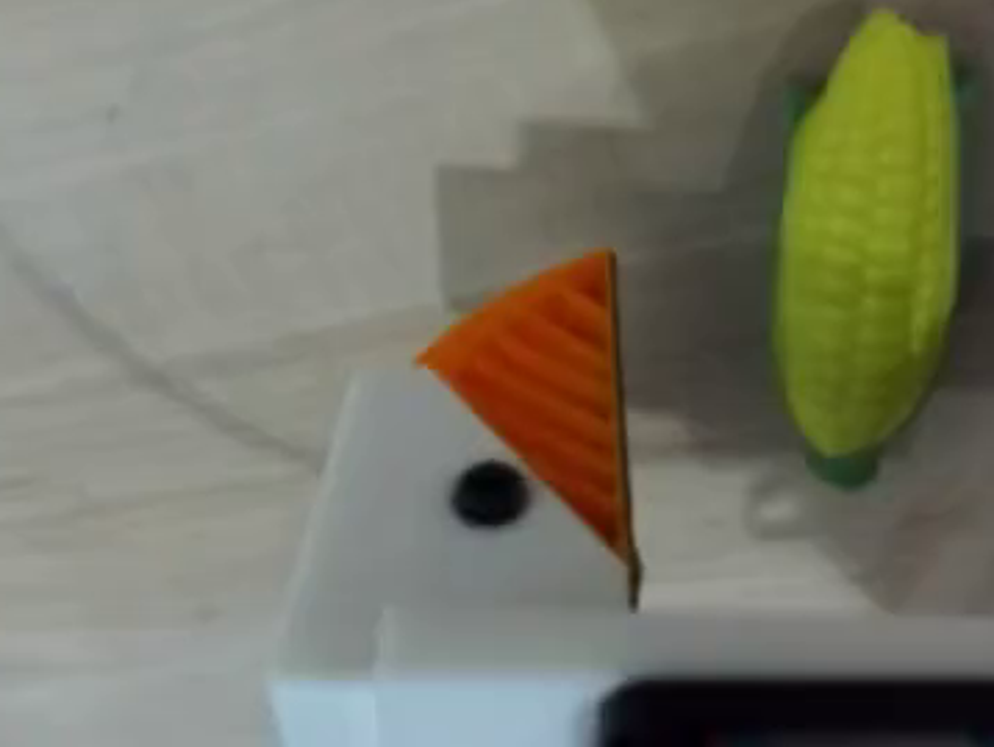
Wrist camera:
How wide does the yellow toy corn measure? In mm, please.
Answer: 31
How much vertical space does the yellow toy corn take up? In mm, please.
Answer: 32
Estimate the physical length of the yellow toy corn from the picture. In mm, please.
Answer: 95
